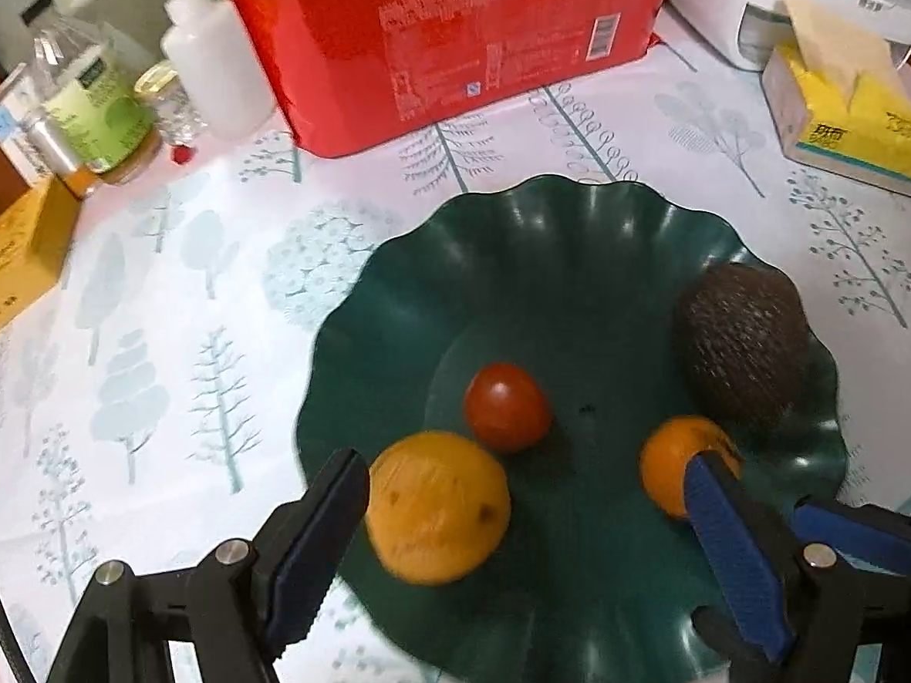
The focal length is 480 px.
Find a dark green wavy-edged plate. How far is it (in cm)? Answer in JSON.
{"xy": [524, 273], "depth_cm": 23.2}
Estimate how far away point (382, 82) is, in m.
0.238
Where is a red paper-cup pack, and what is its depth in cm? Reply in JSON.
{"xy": [463, 11], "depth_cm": 21.5}
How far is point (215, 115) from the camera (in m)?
0.280
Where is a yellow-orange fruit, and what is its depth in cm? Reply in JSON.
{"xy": [437, 508], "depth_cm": 14.6}
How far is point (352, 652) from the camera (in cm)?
16.4
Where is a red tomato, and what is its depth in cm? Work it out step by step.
Location: (507, 405)
Opposite edges: (478, 372), (531, 446)
Size in pixels = sqrt((531 - 478)^2 + (446 - 372)^2) = 91 px
Physical size: about 3.6 cm
Distance from the camera = focal length * physical size / size in pixels = 480 * 3.6 / 91 = 19.0 cm
